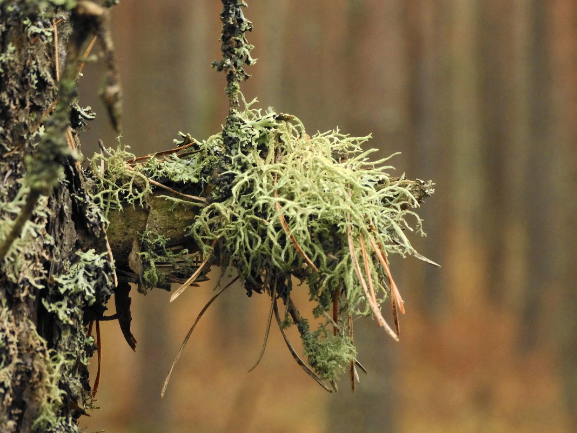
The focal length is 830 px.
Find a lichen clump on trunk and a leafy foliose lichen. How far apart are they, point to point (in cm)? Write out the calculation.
Lichen clump on trunk: pixel (288, 219), depth ≈ 24.7 cm
Leafy foliose lichen: pixel (80, 288), depth ≈ 23.1 cm
Gap in the image plane ≈ 6.1 cm
Depth gap = 24.7 - 23.1 = 1.6 cm
Distance = sqrt(gap in the image plane^2 + depth gap^2) = sqrt(6.1^2 + 1.6^2) = 6.3 cm
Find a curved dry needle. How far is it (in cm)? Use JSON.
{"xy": [190, 333], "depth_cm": 25.8}
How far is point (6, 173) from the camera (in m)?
0.222
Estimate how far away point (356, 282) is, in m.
0.247
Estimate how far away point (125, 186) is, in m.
0.258
